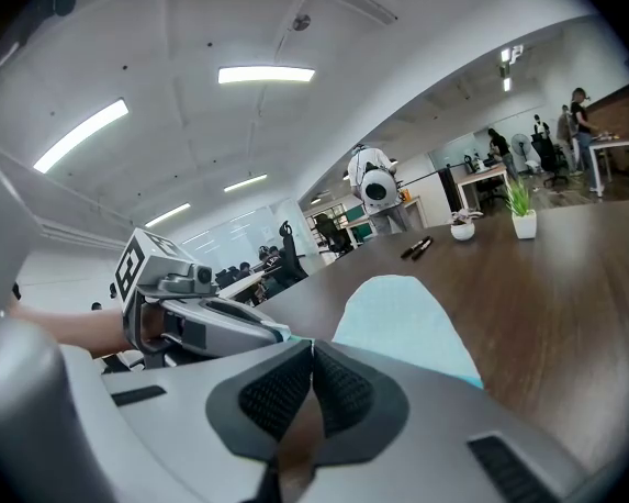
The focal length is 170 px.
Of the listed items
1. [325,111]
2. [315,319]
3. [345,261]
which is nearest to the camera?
[315,319]

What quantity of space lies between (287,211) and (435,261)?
5.73m

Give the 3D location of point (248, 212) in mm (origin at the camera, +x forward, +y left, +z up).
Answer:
(5165, 2149, 1290)

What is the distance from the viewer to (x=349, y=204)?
6.96 meters

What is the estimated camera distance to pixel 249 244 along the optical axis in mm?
5130

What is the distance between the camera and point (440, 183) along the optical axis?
6.622ft

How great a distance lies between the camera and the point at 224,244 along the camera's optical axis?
15.853 ft

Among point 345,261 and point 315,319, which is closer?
point 315,319

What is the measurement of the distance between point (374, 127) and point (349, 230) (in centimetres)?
188.6

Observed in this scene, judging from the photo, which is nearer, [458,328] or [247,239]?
[458,328]

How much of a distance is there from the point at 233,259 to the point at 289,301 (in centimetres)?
499.9

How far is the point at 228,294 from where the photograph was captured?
1348mm

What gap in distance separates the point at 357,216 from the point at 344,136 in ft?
5.89

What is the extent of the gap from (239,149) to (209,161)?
0.85 metres

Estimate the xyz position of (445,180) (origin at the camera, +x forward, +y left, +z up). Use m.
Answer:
(1.980, -1.910, 1.061)

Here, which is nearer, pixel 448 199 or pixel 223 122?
pixel 448 199

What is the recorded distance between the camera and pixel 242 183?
3958 mm

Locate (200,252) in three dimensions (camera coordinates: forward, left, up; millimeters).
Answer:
(4517, 3514, 15)

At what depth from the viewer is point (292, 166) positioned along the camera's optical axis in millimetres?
5064

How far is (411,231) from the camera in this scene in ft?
2.16

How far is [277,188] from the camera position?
5627 mm

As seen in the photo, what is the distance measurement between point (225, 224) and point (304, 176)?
114.30 inches

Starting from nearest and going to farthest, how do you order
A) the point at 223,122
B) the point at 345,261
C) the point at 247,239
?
the point at 345,261
the point at 223,122
the point at 247,239
